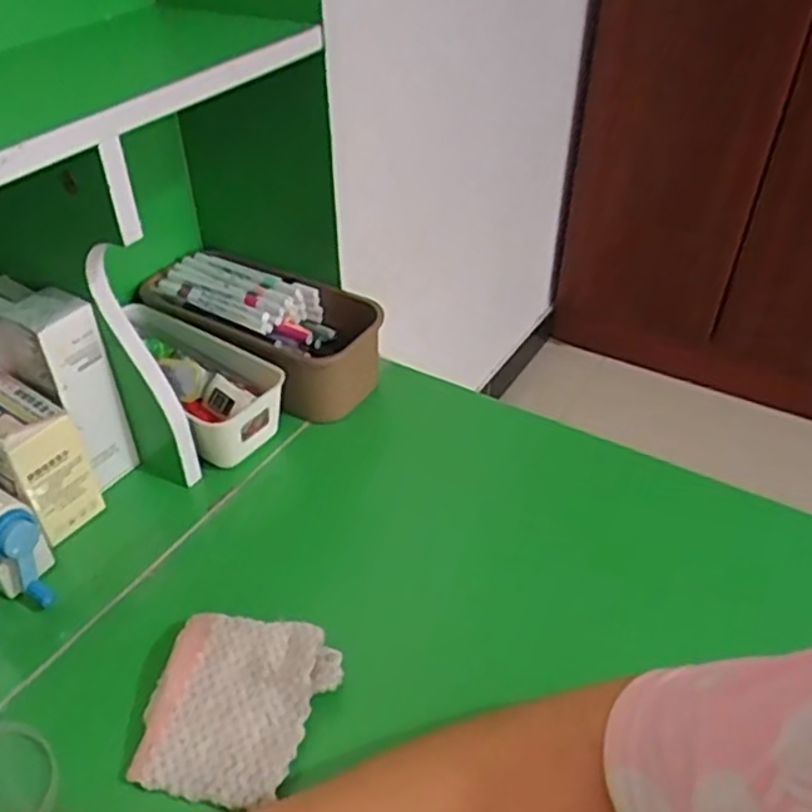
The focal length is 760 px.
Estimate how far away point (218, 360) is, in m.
0.651
